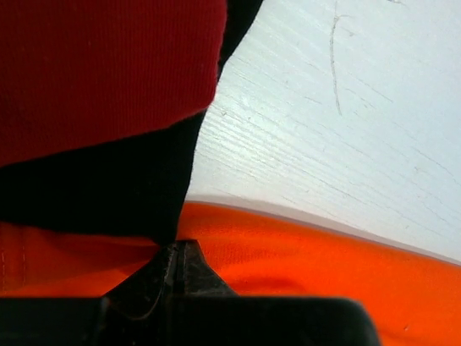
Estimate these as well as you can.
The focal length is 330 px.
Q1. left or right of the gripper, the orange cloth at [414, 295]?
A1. right

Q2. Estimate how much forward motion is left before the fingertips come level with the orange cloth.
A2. 7mm

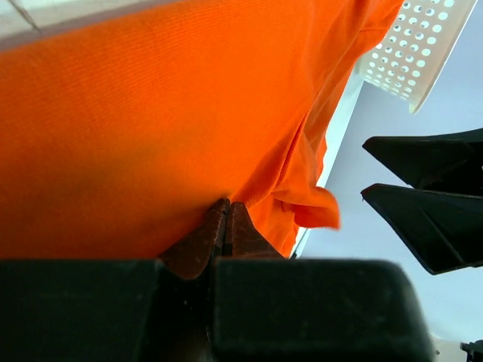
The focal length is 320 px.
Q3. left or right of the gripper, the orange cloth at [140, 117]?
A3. left

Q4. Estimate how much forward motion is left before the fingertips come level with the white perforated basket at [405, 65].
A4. 240mm

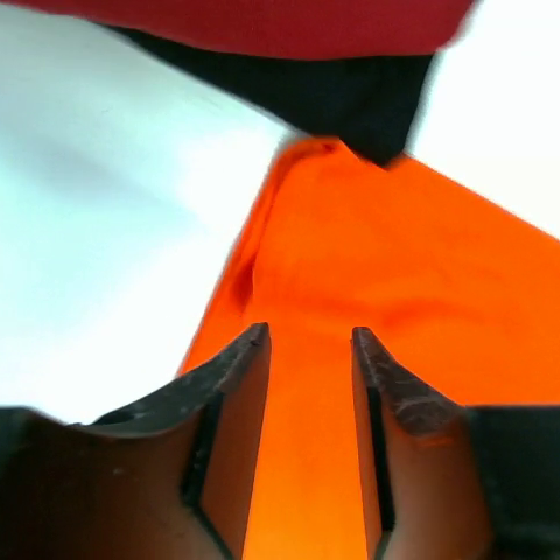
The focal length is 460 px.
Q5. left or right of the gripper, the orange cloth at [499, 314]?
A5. right

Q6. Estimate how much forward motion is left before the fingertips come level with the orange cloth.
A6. 81mm

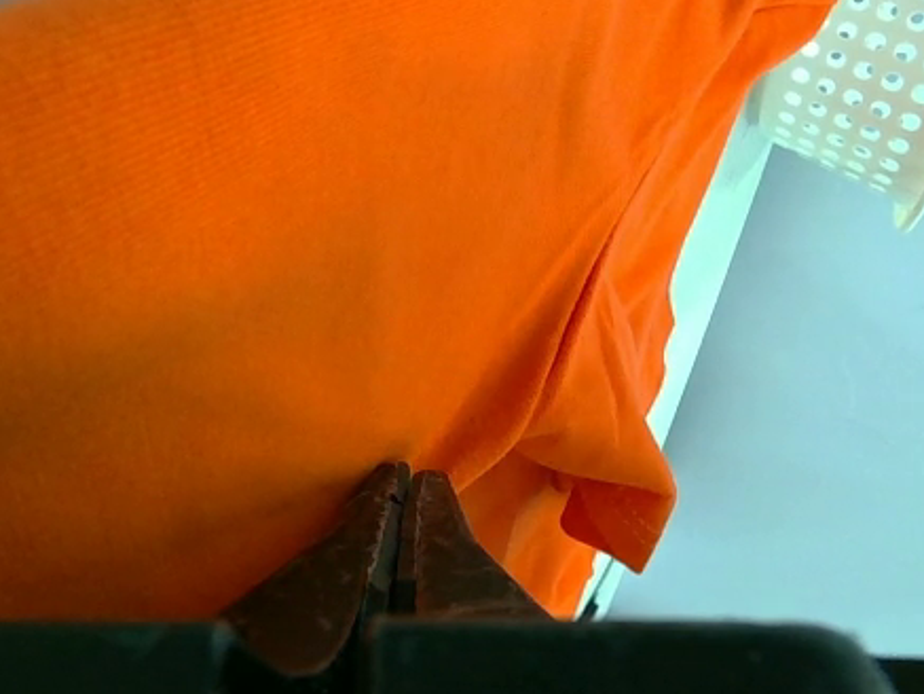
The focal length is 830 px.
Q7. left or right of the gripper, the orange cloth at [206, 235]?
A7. left

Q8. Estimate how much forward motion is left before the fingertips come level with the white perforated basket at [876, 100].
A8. 241mm

